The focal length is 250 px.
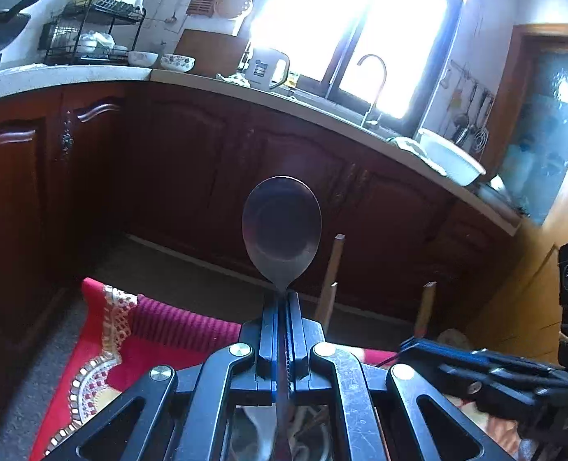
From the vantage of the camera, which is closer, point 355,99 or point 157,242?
point 157,242

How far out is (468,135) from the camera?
3.490ft

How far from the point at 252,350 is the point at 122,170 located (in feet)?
3.267

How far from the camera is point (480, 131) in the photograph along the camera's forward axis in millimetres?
1103

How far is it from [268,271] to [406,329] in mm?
1336

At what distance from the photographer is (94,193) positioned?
0.665m

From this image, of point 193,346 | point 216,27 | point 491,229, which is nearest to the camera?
point 193,346

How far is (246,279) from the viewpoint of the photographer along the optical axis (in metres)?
1.093

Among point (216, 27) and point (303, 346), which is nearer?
point (303, 346)

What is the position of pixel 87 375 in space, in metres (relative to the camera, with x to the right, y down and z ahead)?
(-0.223, 0.162, 0.186)

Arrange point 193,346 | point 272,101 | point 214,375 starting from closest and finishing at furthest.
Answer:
point 214,375 → point 193,346 → point 272,101

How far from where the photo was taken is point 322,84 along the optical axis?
121.9 centimetres

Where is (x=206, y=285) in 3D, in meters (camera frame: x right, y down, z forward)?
(-0.324, 0.226, 1.005)

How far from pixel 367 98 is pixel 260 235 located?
1.425m

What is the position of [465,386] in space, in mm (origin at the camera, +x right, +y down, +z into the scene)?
(72, 59, 65)

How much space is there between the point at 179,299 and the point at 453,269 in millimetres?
1193

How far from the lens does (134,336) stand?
0.239 metres

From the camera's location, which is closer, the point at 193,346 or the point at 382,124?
the point at 193,346

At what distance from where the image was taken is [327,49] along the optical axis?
3.717 feet

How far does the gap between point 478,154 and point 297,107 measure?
1.073 metres

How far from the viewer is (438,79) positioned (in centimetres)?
108.0

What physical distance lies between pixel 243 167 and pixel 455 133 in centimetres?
118.6

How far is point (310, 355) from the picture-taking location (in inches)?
3.06
